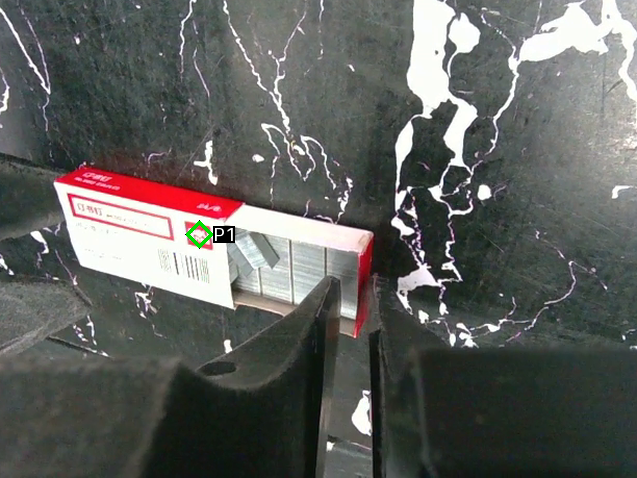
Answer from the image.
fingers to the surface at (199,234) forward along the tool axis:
1.5 cm
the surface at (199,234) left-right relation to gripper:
Left
